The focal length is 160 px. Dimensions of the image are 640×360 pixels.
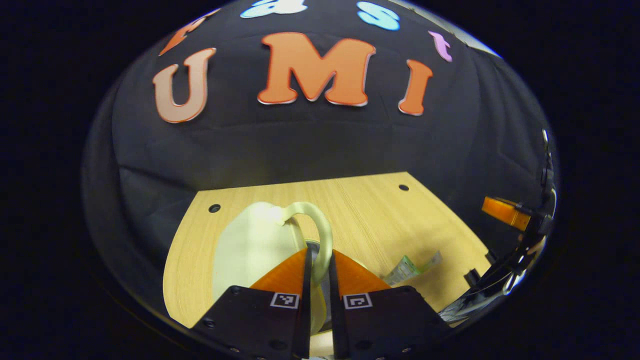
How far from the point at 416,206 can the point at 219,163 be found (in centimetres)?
90.0

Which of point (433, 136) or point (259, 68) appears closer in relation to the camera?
point (259, 68)

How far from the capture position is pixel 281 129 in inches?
21.94

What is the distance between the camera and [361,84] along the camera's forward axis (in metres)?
0.451

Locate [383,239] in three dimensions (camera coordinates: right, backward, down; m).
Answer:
(0.215, -0.476, 0.215)

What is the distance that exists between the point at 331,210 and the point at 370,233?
18.1cm

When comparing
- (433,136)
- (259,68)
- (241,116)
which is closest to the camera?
(259,68)

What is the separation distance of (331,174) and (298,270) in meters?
0.693

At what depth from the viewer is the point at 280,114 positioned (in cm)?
51.1

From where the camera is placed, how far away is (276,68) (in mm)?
373

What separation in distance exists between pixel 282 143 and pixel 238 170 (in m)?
0.249

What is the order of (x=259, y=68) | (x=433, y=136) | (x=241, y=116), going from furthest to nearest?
(x=433, y=136)
(x=241, y=116)
(x=259, y=68)

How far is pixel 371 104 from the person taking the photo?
0.514 metres

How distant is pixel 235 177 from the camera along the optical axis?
0.671m

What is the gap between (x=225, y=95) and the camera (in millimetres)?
399

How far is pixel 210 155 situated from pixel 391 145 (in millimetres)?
819

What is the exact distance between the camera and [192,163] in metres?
0.554

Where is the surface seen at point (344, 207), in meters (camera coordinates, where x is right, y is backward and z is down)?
(0.099, -0.622, 0.107)

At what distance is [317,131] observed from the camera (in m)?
0.593

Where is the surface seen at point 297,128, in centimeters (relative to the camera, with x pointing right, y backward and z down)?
(-8.3, -56.9, -23.7)

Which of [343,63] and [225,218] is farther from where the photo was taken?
[225,218]

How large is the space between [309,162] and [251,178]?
0.284m
